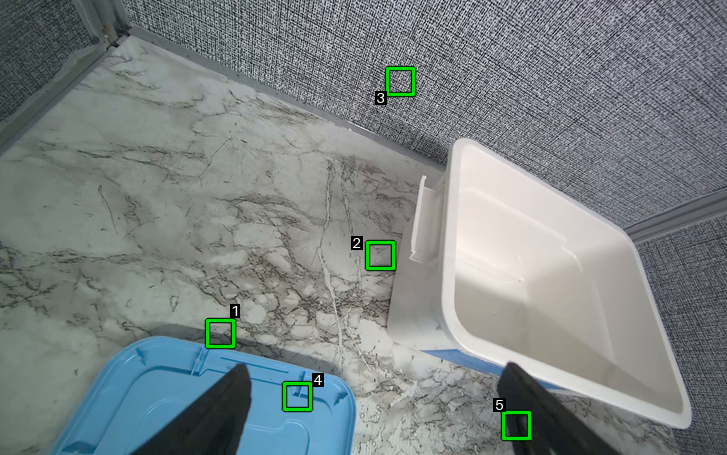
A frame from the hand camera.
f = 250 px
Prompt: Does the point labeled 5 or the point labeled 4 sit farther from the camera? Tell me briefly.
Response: the point labeled 4

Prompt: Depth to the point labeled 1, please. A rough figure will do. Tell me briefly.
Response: Maybe 28 cm.

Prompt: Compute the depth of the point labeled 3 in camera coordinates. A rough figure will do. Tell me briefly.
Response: About 46 cm from the camera.

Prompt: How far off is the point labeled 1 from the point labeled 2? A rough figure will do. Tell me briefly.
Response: They're about 23 cm apart.

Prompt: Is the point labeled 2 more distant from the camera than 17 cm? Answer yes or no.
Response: yes

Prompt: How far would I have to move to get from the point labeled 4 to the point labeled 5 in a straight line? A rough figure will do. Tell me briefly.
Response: 26 cm or so.

